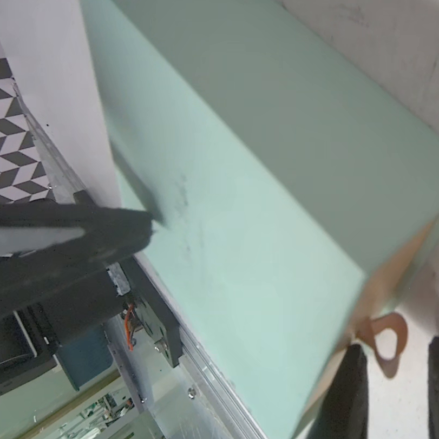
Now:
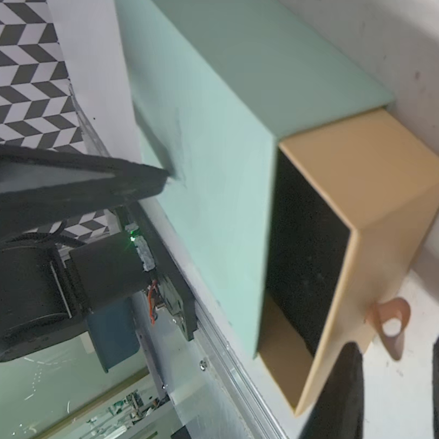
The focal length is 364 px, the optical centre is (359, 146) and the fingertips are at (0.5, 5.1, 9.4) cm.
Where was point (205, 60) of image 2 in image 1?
[217, 115]
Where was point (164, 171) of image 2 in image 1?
[148, 215]
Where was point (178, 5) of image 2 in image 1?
[173, 35]
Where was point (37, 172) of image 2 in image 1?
out of view
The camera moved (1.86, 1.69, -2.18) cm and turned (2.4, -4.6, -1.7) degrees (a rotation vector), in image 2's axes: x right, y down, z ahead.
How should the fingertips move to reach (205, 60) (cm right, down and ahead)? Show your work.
In image 1: (217, 115)
Lens distortion: small
Corrected for the turn = (217, 115) rotated by (-2.4, 4.6, 1.7) degrees = (251, 127)
Shift in y = 127 - 60 = 67 px
Pixels from centre = 127 - 146 = -19 px
Depth = (focal length · move down - pixels from centre · move ahead) / shift = (364 · 1.69 - (-19) · (-2.18)) / 67 = (615.16 - 41.42) / 67 = 573.74 / 67 = 8.6 cm
Right of the camera = (x - centre x) · depth / focal length = (205 - 359) · 8.6 / 364 = -3.6 cm
Down from the camera = (y - centre y) · depth / focal length = (60 - 146) · 8.6 / 364 = -2.0 cm
Offset = (right, down, depth) - fingertips = (-3.6, -2.0, 8.6) - (0.5, 5.1, 9.4) = (-4.1, -7.1, -0.8) cm
Between the fingers? no
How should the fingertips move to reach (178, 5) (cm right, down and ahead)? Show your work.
In image 1: (173, 35)
Lens distortion: small, but non-square pixels can throw off triangulation
Estimated depth ≈ 10.6 cm
Right of the camera ≈ -5.3 cm
Down from the camera ≈ -3.9 cm
Offset = (right, down, depth) - fingertips = (-5.3, -3.9, 10.6) - (0.5, 5.1, 9.4) = (-5.8, -9.0, 1.2) cm
Between the fingers? no
